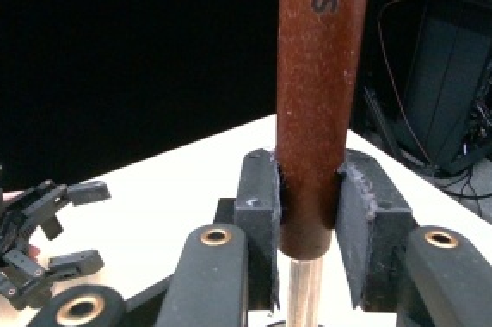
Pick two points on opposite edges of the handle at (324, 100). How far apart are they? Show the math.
Real span ≈ 1.7 cm
Edge pixels: (277, 98), (351, 102)
Apparent span = √((351 - 277)² + (102 - 98)²) = 74 px
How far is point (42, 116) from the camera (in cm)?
96.3
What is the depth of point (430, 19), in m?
1.28
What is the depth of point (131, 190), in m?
0.54
